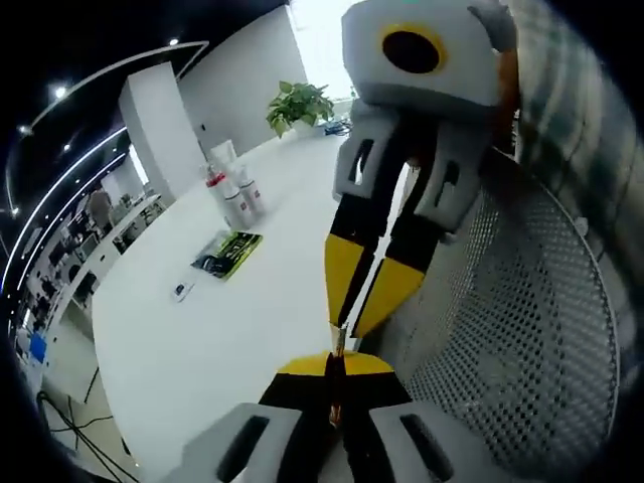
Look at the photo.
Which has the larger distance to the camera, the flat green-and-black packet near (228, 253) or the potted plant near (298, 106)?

potted plant

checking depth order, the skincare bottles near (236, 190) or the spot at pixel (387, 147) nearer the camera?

spot at pixel (387, 147)

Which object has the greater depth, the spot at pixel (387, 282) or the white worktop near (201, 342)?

white worktop near (201, 342)

